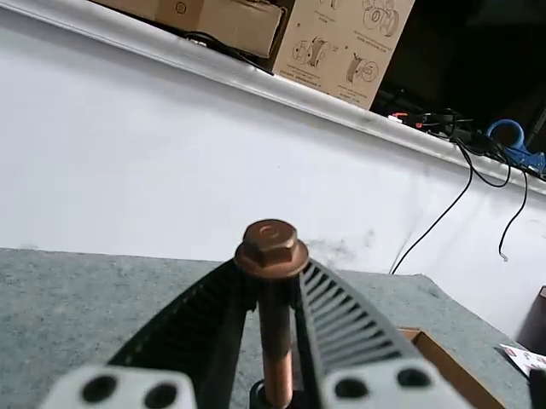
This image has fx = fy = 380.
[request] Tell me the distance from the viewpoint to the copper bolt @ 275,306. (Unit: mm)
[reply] Estimated at 122 mm.
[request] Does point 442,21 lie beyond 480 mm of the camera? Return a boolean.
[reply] true
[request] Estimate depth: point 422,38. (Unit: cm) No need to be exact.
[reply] Maybe 93 cm.
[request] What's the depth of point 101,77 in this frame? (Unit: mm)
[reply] Estimated at 523 mm.
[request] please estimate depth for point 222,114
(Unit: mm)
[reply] Somewhere near 610 mm.
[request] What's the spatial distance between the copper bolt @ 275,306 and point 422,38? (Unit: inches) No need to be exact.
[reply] Best guess: 39 in.
